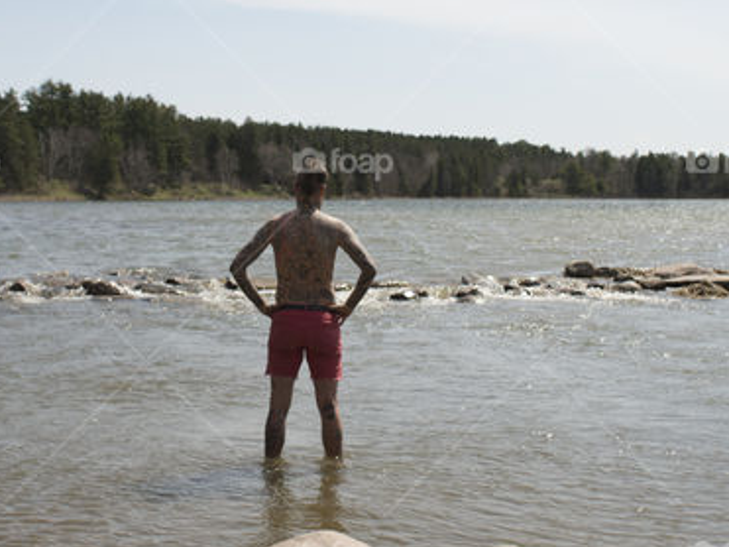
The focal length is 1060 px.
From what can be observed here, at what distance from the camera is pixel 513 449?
10769 millimetres

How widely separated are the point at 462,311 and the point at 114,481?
1600cm

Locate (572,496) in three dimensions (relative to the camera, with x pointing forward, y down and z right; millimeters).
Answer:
(9097, 1836, 1711)

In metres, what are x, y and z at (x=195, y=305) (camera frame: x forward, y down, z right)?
(24.43, 0.72, -3.92)

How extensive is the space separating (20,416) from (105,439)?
168cm

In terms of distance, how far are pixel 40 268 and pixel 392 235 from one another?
27038 mm

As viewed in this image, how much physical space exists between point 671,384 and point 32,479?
9.12 meters

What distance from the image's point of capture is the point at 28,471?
31.1ft

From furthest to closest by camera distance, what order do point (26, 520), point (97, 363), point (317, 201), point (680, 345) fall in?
1. point (680, 345)
2. point (97, 363)
3. point (317, 201)
4. point (26, 520)

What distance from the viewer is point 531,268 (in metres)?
38.4

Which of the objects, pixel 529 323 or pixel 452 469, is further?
pixel 529 323

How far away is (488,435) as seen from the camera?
37.3ft

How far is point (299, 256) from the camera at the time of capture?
374 inches

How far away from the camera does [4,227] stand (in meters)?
59.5

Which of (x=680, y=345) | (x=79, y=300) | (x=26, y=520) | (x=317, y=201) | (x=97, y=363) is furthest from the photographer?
(x=79, y=300)

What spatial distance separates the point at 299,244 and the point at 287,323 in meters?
0.73

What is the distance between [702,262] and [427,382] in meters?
29.9

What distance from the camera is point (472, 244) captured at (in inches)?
2000

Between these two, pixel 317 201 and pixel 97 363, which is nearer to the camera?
pixel 317 201

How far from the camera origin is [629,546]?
25.6ft

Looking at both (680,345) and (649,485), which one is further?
(680,345)

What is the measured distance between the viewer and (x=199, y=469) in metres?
9.61

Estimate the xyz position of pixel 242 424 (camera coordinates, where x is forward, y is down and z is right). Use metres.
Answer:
(11.67, 1.62, -1.35)
